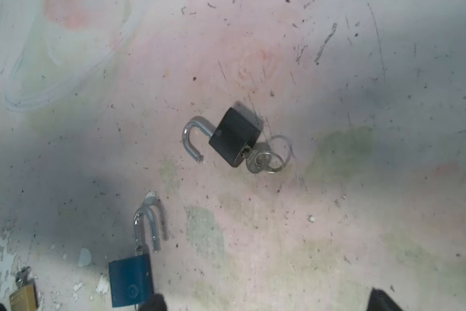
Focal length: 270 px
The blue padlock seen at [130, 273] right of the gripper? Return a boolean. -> False
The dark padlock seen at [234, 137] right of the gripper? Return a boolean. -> False
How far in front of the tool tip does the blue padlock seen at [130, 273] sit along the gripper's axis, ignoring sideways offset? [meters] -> Roughly 0.097 m ahead of the tips.
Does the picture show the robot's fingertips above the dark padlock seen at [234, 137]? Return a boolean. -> False.
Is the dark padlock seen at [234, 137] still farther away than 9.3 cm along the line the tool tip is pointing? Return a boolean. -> True
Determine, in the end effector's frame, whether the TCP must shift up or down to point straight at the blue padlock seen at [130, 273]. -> Move the gripper down.
